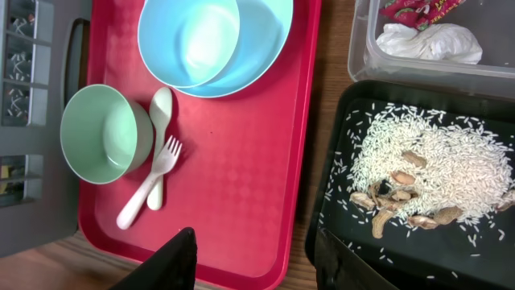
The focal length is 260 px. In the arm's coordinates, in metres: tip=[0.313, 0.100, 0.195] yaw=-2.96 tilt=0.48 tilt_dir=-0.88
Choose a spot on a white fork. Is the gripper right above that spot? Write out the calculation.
White fork: pixel (165, 161)
Where the gripper would land: (299, 174)
Gap right in the image ≈ -0.166 m
Gap up in the image ≈ 0.009 m
Image right, in the arm's axes = (cos(yaw), sin(yaw)) = (cos(-2.96), sin(-2.96)) = (-0.984, -0.181)
Image up, in the arm's axes = (-sin(yaw), cos(yaw)) = (0.181, -0.984)
Move = gap right × image right + gap up × image up = -0.166 × (-0.984, -0.181) + 0.009 × (0.181, -0.984) = (0.165, 0.021) m
Goal = tip + move = (0.313, 0.100) + (0.165, 0.021) = (0.478, 0.121) m
Length of the move = √(0.165² + 0.021²) = 0.166 m
Lined up (within 0.02 m)? 0.166 ≥ 0.02, so no
